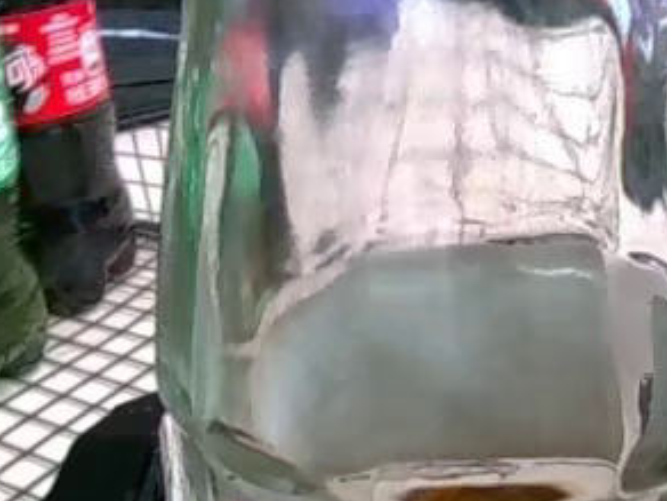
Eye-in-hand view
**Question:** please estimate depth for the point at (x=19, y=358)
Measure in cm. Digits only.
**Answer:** 27.6

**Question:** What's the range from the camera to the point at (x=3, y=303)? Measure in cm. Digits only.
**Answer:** 26.3

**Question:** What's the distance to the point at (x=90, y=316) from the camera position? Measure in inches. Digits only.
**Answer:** 13.0

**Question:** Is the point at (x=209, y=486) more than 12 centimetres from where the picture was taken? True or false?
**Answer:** false

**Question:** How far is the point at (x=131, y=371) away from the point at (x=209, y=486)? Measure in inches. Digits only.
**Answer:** 9.4

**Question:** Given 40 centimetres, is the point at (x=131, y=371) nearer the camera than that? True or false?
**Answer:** true

